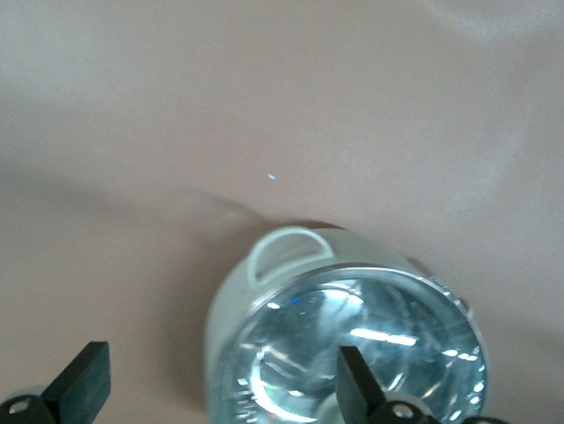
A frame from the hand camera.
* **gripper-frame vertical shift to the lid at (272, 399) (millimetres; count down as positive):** 142
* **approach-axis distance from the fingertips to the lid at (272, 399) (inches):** 9
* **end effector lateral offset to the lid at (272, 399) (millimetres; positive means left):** -35
